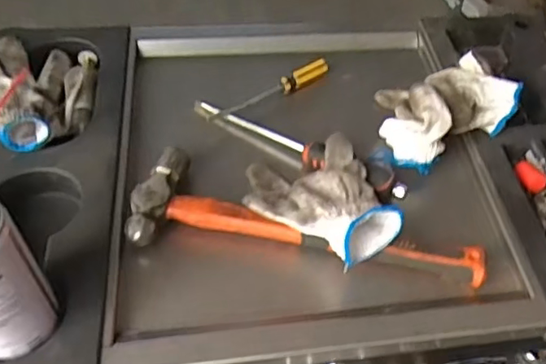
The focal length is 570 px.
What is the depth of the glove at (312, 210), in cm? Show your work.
Opposite edges: (266, 165), (345, 271)
Real size parallel to the image plane ~ 12.4 cm
Size in pixels = sqrt((345 - 266)**2 + (271 - 165)**2) = 132 px
Distance from the camera = focal length * real size / size in pixels = 570 * 12.4 / 132 = 53.5 cm
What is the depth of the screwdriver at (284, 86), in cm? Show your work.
Opposite edges: (208, 120), (324, 58)
Real size parallel to the image plane ~ 15.2 cm
Size in pixels = sqrt((324 - 208)**2 + (120 - 58)**2) = 132 px
Distance from the camera = focal length * real size / size in pixels = 570 * 15.2 / 132 = 65.6 cm
